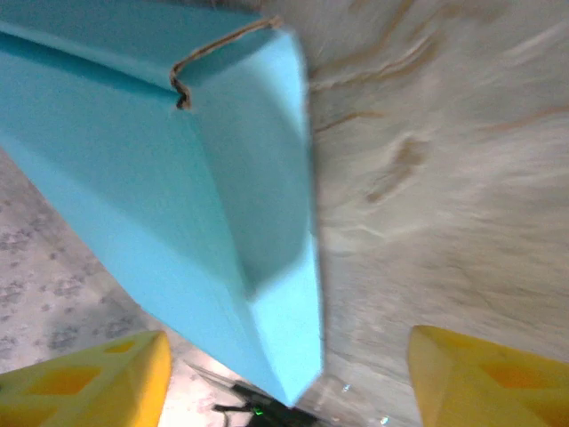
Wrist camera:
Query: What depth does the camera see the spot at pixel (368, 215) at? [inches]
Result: 3.7 in
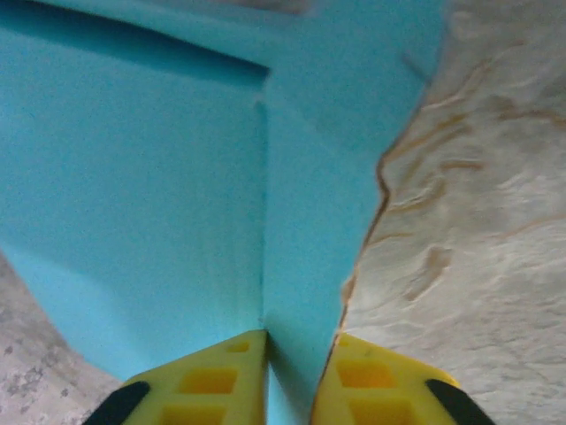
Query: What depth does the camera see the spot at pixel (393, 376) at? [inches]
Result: 2.6 in
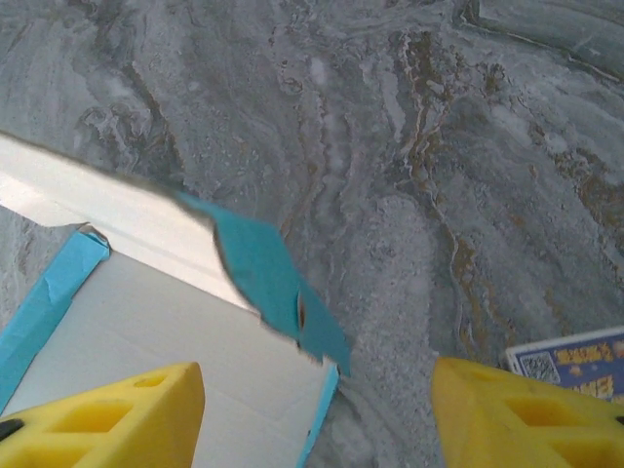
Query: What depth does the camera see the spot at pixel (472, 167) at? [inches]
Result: 10.0 in
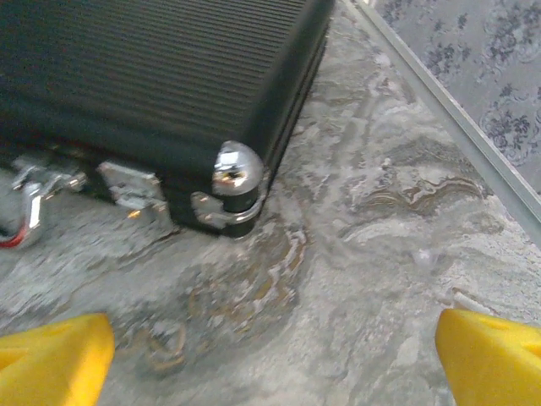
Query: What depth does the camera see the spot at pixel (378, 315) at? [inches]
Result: 6.3 in
